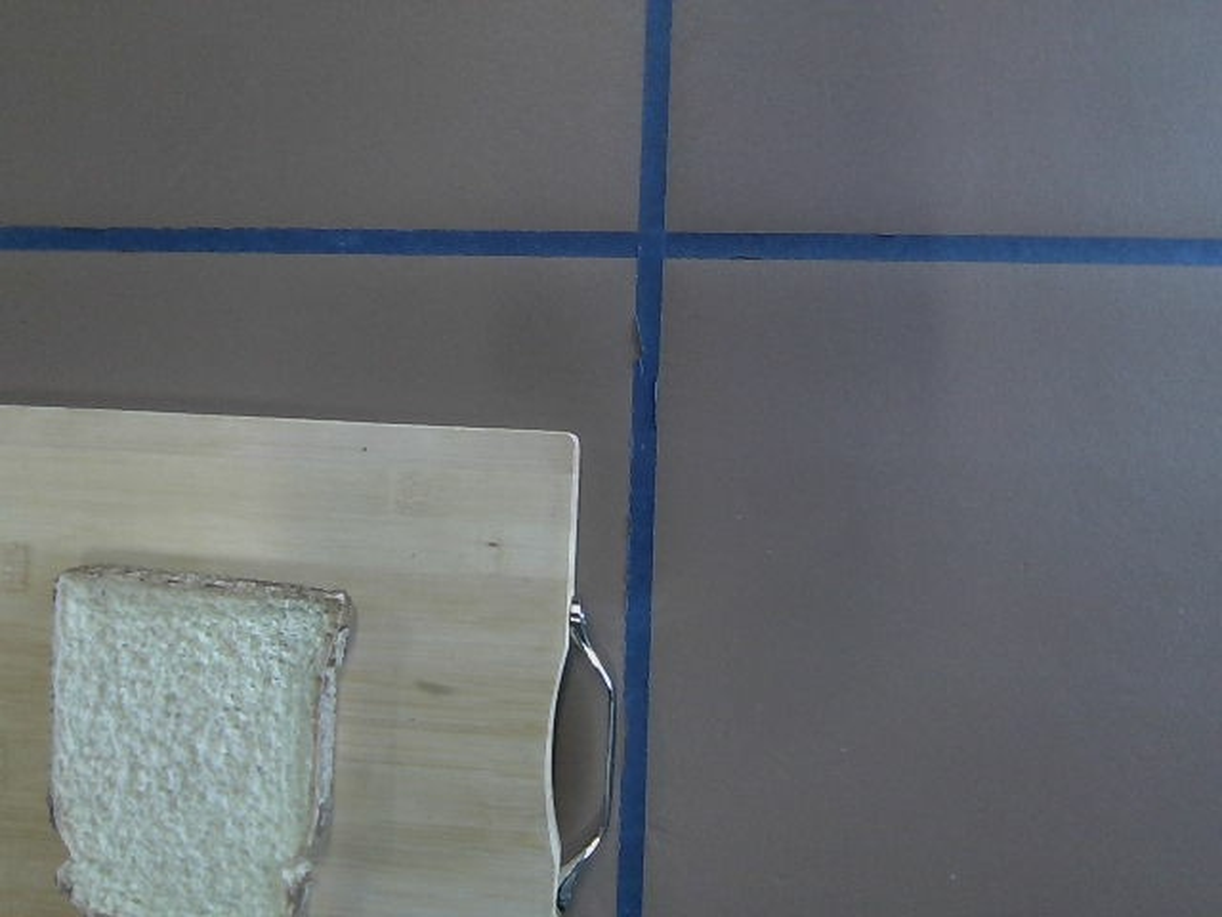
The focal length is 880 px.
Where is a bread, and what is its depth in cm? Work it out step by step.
Pixel: (193, 734)
Edge pixels: (50, 737), (333, 756)
Apparent span = √((333 − 50)² + (756 − 737)²) = 284 px
True span ≈ 10.9 cm
Depth = focal length × true span ÷ apparent span = 880 × 10.9 ÷ 284 = 33.8 cm
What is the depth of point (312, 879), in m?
0.34
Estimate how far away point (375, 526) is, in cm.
34.0
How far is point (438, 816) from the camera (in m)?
0.34
